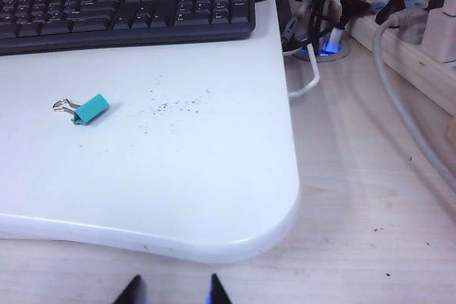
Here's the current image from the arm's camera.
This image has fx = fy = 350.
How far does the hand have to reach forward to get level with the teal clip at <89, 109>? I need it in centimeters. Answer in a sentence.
The fingertips would draw even with the teal clip at <89, 109> after a forward move of 17.6 cm.

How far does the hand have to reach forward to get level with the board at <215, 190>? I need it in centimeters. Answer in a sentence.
The fingertips would draw even with the board at <215, 190> after a forward move of 10.1 cm.

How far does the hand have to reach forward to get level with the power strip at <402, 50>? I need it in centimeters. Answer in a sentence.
The fingertips would draw even with the power strip at <402, 50> after a forward move of 30.9 cm.

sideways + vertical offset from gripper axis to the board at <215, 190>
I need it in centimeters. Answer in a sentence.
The alignment correction needed for the board at <215, 190> in the tool frame is 0.9 cm to the right and 5.2 cm down.

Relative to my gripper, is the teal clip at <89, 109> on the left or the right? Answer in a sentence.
To center on the teal clip at <89, 109>, the arm must translate left.

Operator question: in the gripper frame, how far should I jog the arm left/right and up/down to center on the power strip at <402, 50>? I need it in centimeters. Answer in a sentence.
The alignment correction needed for the power strip at <402, 50> in the tool frame is 20.2 cm to the right and 3.1 cm down.

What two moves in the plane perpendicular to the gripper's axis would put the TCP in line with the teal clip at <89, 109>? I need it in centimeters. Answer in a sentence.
The in-plane displacement from the gripper axis to the teal clip at <89, 109> amounts to 8.7 cm to the left and 3.6 cm down.

